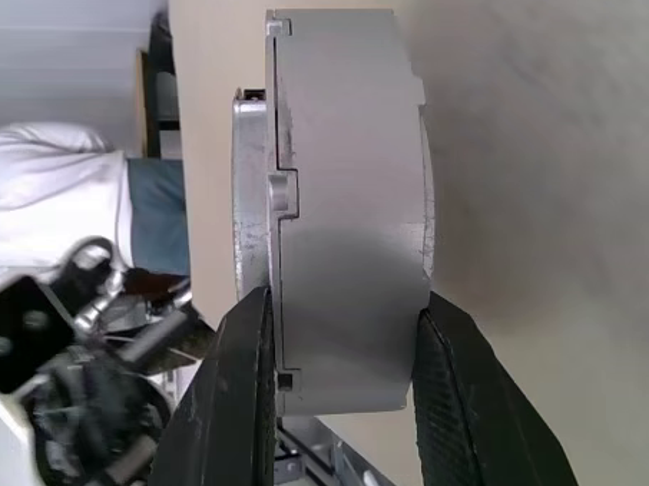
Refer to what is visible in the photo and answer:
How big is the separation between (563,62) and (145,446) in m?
0.183

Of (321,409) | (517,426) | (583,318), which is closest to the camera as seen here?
(517,426)

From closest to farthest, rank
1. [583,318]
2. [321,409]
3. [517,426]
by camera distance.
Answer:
[517,426] → [321,409] → [583,318]

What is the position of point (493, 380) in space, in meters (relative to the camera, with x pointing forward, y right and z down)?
(0.075, 0.022, 0.018)

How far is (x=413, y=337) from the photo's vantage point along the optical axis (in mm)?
90

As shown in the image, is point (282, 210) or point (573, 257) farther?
point (573, 257)

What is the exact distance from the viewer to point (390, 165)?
0.084m

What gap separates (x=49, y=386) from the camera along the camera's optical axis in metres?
0.205

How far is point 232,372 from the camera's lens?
0.235ft

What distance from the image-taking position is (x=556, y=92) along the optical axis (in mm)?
130

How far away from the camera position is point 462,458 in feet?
0.229

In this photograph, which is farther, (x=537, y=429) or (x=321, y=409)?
(x=321, y=409)

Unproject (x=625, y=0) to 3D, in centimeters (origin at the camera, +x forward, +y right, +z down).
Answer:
(11.1, 5.8, -4.7)

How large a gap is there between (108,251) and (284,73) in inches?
8.71

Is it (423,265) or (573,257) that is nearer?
(423,265)

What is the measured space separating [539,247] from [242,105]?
7.9 cm

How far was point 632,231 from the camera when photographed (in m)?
0.118

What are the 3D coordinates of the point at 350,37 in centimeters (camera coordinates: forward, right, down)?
(9.7, 0.4, -3.6)

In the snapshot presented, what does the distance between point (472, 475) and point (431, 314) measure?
0.025m

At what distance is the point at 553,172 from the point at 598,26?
0.106ft

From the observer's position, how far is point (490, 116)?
0.149 meters

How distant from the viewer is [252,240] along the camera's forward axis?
0.321ft

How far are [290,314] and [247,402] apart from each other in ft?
0.070
